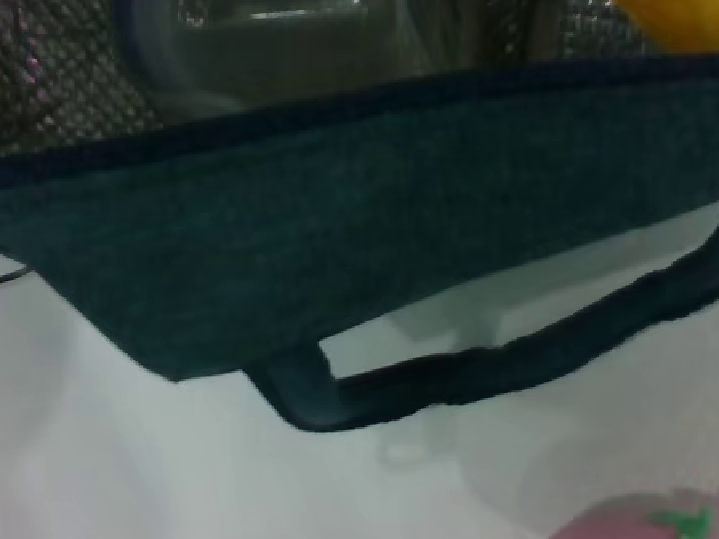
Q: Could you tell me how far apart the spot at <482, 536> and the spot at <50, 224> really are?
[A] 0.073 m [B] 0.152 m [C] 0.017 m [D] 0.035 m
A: [B]
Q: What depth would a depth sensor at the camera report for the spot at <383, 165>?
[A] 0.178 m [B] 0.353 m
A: [A]
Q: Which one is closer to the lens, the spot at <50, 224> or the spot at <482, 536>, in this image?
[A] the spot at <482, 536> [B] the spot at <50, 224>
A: [B]
